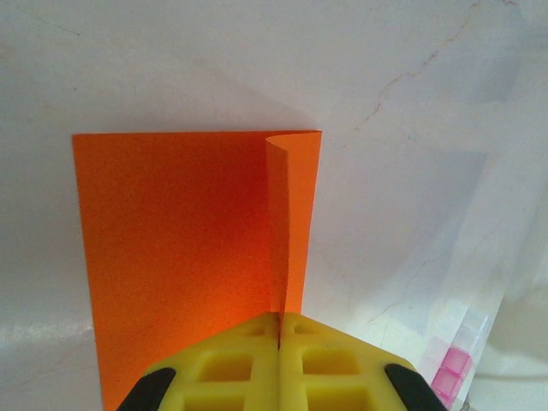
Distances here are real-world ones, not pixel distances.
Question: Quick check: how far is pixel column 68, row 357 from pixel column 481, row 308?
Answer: 21.4 inches.

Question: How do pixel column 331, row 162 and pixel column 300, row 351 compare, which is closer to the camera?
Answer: Pixel column 300, row 351.

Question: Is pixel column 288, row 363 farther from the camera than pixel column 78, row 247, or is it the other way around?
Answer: Pixel column 78, row 247.

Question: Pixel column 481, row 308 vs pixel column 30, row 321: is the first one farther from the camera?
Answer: Yes.

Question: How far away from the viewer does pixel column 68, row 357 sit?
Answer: 4.1 inches.

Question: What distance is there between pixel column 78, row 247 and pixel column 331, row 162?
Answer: 4.5 inches.

